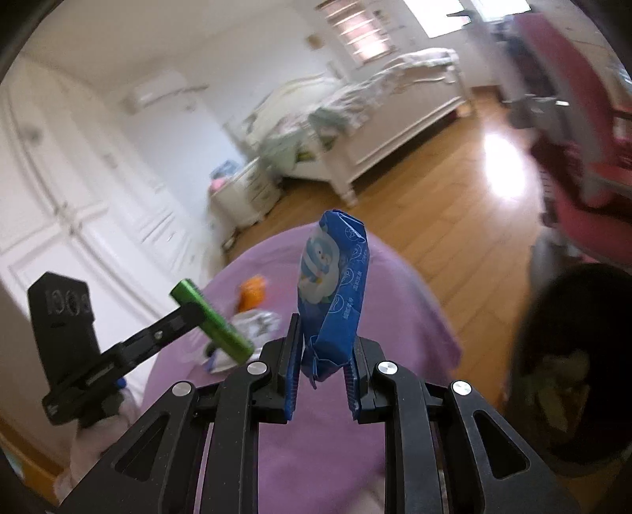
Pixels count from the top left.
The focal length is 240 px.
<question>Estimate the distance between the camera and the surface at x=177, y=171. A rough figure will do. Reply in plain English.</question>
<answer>It's 2.3 metres away.</answer>
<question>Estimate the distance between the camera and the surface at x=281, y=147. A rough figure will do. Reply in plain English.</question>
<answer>It's 2.4 metres away.</answer>
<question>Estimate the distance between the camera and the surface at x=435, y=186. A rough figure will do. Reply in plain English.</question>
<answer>It's 1.3 metres away.</answer>
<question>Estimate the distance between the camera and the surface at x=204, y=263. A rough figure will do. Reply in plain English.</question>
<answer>It's 1.7 metres away.</answer>
